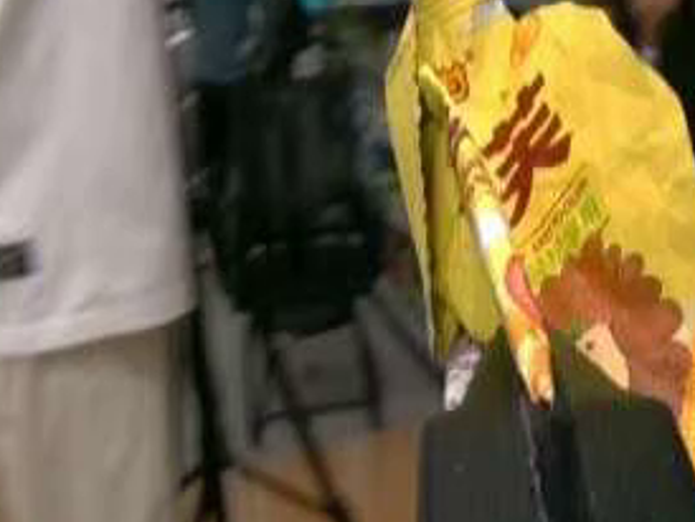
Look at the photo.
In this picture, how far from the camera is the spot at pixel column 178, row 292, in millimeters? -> It's roughly 975 mm from the lens.
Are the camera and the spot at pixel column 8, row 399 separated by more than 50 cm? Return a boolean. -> True
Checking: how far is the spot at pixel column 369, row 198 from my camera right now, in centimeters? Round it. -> It's roughly 329 cm from the lens.
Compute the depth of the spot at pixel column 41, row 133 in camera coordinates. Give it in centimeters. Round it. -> Roughly 93 cm.
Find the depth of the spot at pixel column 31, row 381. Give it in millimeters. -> Estimated at 934 mm.
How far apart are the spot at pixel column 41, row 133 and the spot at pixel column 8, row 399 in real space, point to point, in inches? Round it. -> Looks like 9 in.
